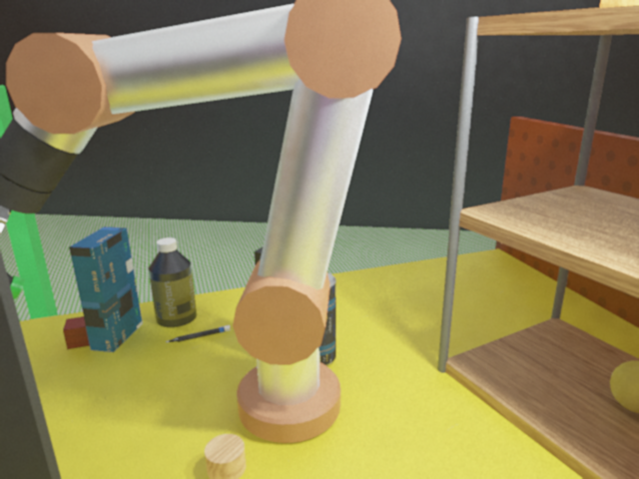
How far is the box at (107, 287) located from the bottle at (172, 286)? Reply in plain English.
roughly 10.3 centimetres
Can you tell me which is farther away, the bottle at (172, 286) or the cylinder at (225, 457)? Reply in plain English.
The bottle is further.
how far away is the surface at (164, 296) from the camera in this shot
Reply in plain English.
Maybe 81.3 centimetres.
